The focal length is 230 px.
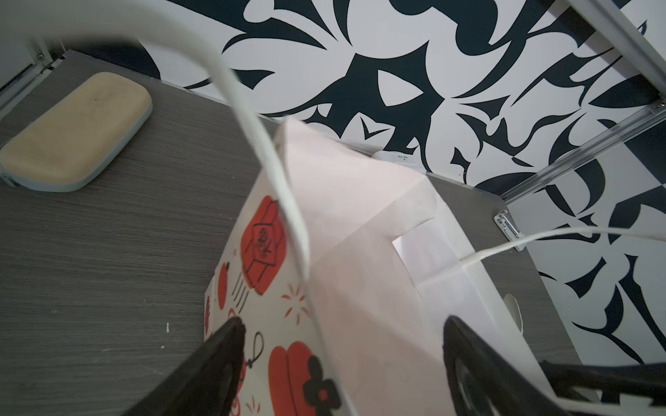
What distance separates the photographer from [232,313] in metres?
0.170

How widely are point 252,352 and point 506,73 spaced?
0.630m

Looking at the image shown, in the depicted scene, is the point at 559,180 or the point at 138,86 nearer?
the point at 138,86

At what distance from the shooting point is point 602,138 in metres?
0.632

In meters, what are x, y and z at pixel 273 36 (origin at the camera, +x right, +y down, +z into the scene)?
(-0.121, -0.267, 0.411)

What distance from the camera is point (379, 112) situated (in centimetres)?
54.5

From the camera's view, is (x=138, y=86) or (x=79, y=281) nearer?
(x=79, y=281)

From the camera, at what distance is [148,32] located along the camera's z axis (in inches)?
15.52

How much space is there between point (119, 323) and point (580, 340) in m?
0.969

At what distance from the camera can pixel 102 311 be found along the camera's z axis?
0.250 meters

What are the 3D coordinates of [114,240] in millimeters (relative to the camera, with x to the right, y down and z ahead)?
(-277, 48, 283)

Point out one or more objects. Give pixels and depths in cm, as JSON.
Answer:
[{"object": "beige zip case", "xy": [76, 129], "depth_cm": 28.4}]

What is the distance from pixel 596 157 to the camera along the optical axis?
65.3 centimetres

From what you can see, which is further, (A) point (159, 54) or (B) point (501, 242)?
(B) point (501, 242)

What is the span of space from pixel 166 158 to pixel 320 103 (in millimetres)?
306

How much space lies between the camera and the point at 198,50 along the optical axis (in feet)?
1.372

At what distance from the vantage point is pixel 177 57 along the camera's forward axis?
427 millimetres

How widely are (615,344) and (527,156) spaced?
478 mm
